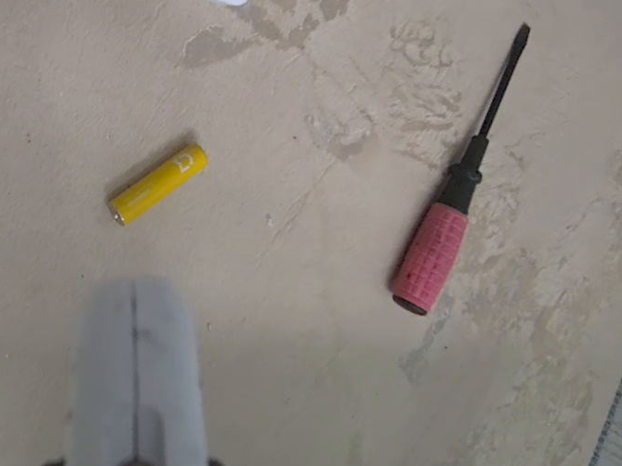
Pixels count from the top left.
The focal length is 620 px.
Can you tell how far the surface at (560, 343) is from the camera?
21.8 inches
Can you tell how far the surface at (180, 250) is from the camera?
10.3 inches
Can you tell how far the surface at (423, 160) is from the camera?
14.3 inches
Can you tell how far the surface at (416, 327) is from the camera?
16.1 inches
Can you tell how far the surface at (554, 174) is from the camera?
18.4 inches
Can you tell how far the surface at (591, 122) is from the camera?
18.9 inches
